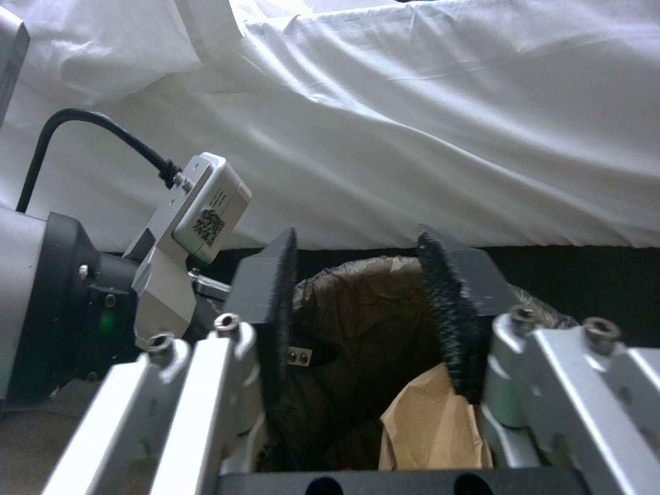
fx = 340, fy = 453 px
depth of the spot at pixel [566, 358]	2.6 in
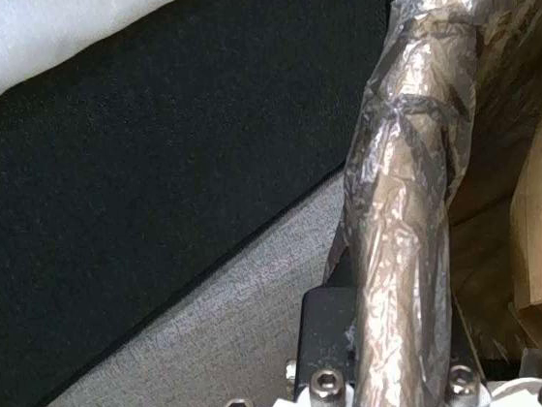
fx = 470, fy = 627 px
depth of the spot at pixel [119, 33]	9.4 in
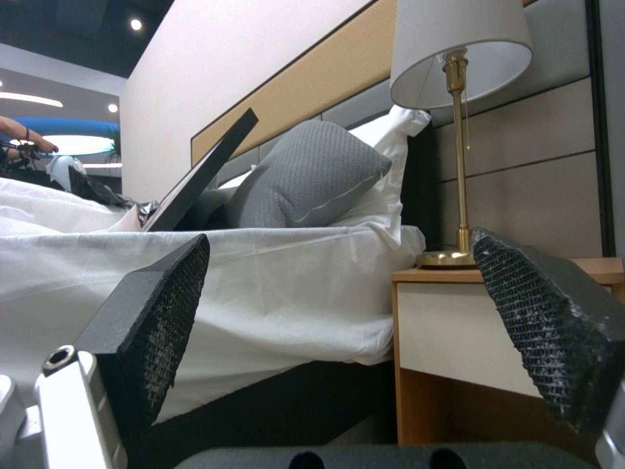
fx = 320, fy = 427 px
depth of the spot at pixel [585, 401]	2.9 in
